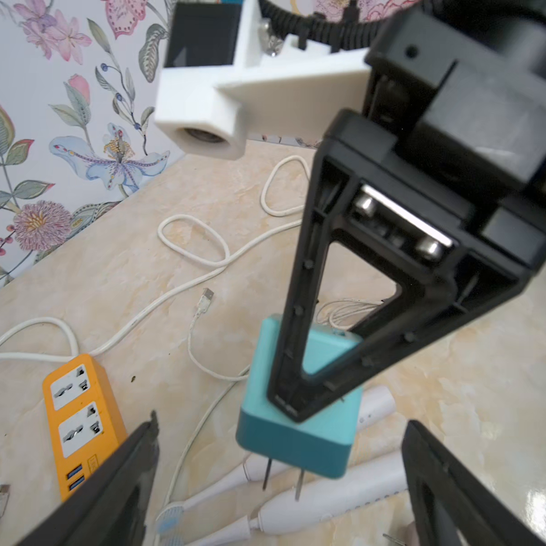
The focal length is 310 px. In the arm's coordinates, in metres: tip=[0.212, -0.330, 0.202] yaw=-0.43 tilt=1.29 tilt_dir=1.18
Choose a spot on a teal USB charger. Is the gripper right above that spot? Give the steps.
Teal USB charger: at (311, 444)
Spot straight below the gripper: (287, 454)
Error right in the picture ≈ 0.009 m
Error up in the picture ≈ 0.003 m
Picture right, in the arm's axes = (cos(yaw), sin(yaw)) = (cos(-0.43), sin(-0.43)) = (0.909, -0.417)
Picture up, in the arm's axes = (-sin(yaw), cos(yaw)) = (0.417, 0.909)
Move = error right · picture right + error up · picture up = 0.009 · (0.909, -0.417) + 0.003 · (0.417, 0.909) = (0.009, -0.001) m
New position = tip + move = (0.212, -0.330) + (0.009, -0.001) = (0.221, -0.331) m
Length of the move = √(0.009² + (-0.001)²) = 0.009 m
Lined up (within 0.02 m)? 0.009 < 0.02, so yes
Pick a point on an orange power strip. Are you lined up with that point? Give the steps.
Orange power strip: at (87, 429)
Spot straight below the gripper: (287, 454)
Error right in the picture ≈ -0.200 m
Error up in the picture ≈ 0.072 m
Picture right, in the arm's axes = (cos(yaw), sin(yaw)) = (cos(-0.43), sin(-0.43)) = (0.909, -0.417)
Picture up, in the arm's axes = (-sin(yaw), cos(yaw)) = (0.417, 0.909)
Move = error right · picture right + error up · picture up = -0.200 · (0.909, -0.417) + 0.072 · (0.417, 0.909) = (-0.152, 0.149) m
New position = tip + move = (0.212, -0.330) + (-0.152, 0.149) = (0.060, -0.181) m
Length of the move = √((-0.152)² + 0.149²) = 0.213 m
Lined up (within 0.02 m)? 0.213 ≥ 0.02, so no
